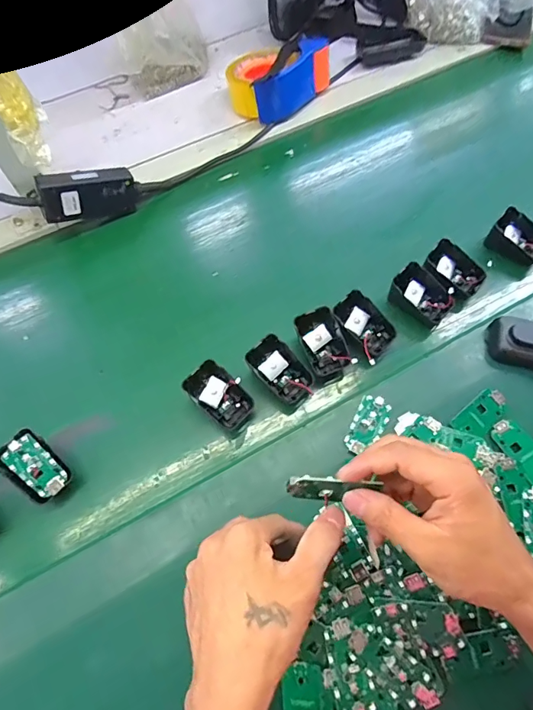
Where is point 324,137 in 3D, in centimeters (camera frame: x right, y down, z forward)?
(9.0, -33.4, 65.9)

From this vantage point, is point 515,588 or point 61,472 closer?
point 515,588

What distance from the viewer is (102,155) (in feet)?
2.080

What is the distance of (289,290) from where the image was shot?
1.828 ft

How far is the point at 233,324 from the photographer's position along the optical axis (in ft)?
1.845

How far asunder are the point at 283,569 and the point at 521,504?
9.88 inches

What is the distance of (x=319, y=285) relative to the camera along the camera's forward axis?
546 mm

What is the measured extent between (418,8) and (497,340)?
0.645 metres

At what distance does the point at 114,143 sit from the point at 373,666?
0.723 m

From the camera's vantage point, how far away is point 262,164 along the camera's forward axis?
62.5cm

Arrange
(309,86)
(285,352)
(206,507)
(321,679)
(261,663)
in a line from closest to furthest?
(261,663) < (321,679) < (206,507) < (285,352) < (309,86)

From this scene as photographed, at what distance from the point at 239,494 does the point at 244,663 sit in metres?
0.170

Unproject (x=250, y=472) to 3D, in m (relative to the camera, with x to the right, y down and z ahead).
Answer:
(-0.015, 0.113, 0.412)

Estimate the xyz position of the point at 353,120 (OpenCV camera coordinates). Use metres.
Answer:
(0.141, -0.378, 0.689)

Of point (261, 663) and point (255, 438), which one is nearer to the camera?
point (261, 663)

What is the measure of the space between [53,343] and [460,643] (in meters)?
0.510

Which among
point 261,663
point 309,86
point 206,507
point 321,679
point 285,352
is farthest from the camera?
point 309,86

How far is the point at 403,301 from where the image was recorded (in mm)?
482

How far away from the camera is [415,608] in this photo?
34.5 centimetres

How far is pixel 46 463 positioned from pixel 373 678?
33.8 centimetres

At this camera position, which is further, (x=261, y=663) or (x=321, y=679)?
(x=321, y=679)

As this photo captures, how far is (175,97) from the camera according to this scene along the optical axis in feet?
2.327

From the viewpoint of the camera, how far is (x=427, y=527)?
266mm
